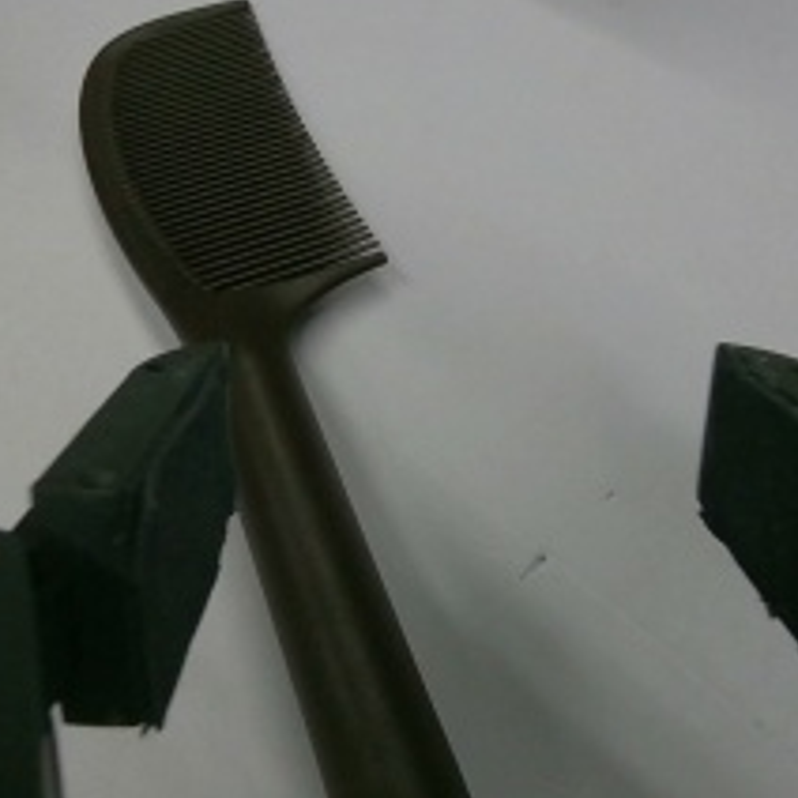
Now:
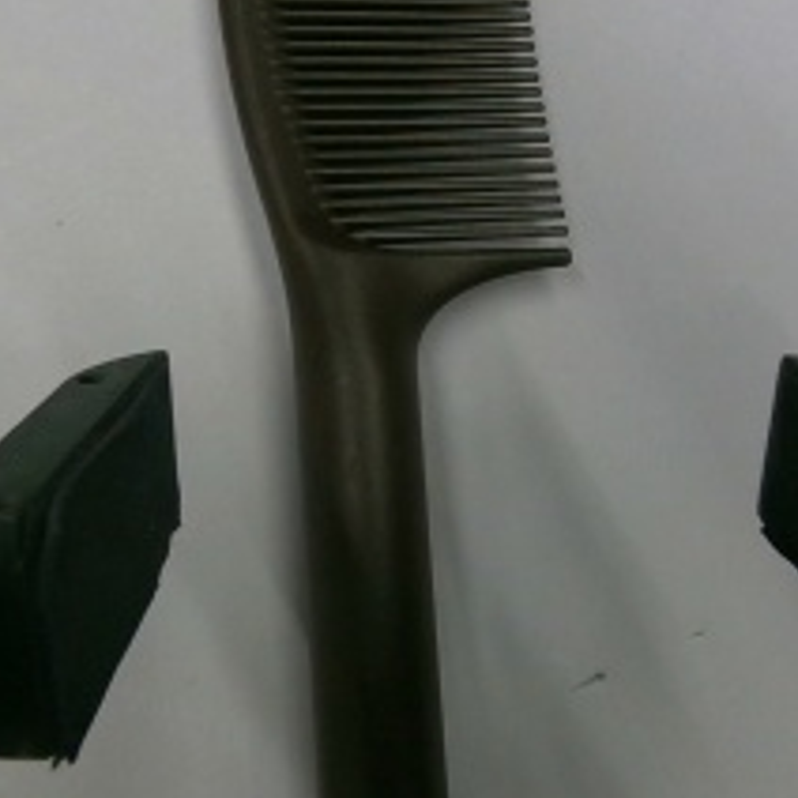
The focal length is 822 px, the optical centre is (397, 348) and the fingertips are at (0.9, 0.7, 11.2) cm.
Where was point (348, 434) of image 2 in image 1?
[245, 425]
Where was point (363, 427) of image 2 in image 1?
[255, 416]
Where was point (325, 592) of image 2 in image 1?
[263, 551]
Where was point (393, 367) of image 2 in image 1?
[272, 365]
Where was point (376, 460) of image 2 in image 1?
[274, 439]
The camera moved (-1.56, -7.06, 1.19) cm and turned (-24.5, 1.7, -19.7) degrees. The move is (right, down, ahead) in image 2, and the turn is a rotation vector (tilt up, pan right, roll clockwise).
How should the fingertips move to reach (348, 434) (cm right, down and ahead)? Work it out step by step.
Same point in image 1: (245, 425)
Lens distortion: small
With the camera's turn undone = (245, 425) rotated by (24.5, -1.7, 19.7) degrees = (254, 2)
Shift in y = 2 - 434 = -432 px
Pixels from centre = 2 - 348 = -346 px
Depth = (focal length * move down - pixels from centre * move ahead) / shift = (822 * (-7.06) - (-346) * 1.19) / (-432) = (-5803.32 - (-411.74)) / (-432) = -5391.58 / (-432) = 12.5 cm
Right of the camera = (x - centre x) * depth / focal length = (348 - 397) * 12.5 / 822 = -0.7 cm
Down from the camera = (y - centre y) * depth / focal length = (434 - 348) * 12.5 / 822 = 1.3 cm
Offset = (right, down, depth) - fingertips = (-0.7, 1.3, 12.5) - (0.9, 0.7, 11.2) = (-1.6, 0.6, 1.3) cm
Would the fingertips close on that exact spot? maybe
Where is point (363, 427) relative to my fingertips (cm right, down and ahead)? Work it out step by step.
Same point in image 1: (255, 416)
Lens distortion: small
With the camera's turn undone = (255, 416) rotated by (24.5, -1.7, 19.7) degrees = (267, -4)
Shift in y = -4 - 427 = -431 px
Pixels from centre = -4 - 348 = -352 px
Depth = (focal length * move down - pixels from centre * move ahead) / shift = (822 * (-7.06) - (-352) * 1.19) / (-431) = (-5803.32 - (-418.88)) / (-431) = -5384.44 / (-431) = 12.5 cm
Right of the camera = (x - centre x) * depth / focal length = (363 - 397) * 12.5 / 822 = -0.5 cm
Down from the camera = (y - centre y) * depth / focal length = (427 - 348) * 12.5 / 822 = 1.2 cm
Offset = (right, down, depth) - fingertips = (-0.5, 1.2, 12.5) - (0.9, 0.7, 11.2) = (-1.4, 0.5, 1.3) cm
Would the fingertips close on that exact spot? maybe
